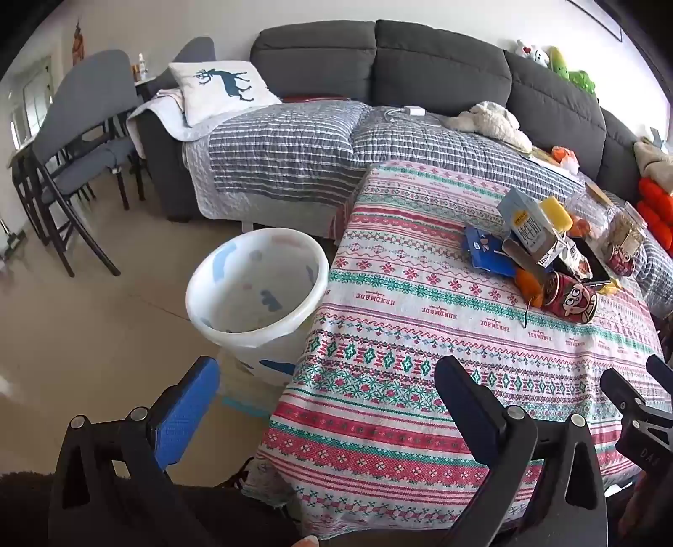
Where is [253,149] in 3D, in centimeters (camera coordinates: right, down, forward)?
(-20.2, -35.5, 59.9)

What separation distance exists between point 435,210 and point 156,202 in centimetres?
129.8

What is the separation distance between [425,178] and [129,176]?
2.077 meters

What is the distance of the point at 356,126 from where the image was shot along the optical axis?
2.159ft

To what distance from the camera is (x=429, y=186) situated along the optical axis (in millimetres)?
446

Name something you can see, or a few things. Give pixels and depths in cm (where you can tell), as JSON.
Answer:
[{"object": "white round plastic bin", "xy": [256, 290], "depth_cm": 43.4}, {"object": "grey sofa", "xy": [420, 63]}]

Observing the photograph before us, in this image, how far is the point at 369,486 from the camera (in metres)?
0.147

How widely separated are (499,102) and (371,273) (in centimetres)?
101.7

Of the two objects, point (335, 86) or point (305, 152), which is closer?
point (305, 152)

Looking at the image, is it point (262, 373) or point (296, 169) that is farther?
point (296, 169)

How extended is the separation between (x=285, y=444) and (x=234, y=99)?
961 mm

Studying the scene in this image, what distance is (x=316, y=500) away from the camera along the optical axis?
0.469 feet

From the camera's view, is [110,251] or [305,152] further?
[110,251]

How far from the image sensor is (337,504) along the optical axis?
0.140 meters

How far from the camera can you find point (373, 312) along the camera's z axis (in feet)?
0.847

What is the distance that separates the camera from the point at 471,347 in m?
0.228

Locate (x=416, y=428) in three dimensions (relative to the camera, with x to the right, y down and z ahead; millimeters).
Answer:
(70, 117, 176)

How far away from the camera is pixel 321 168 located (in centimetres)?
58.9
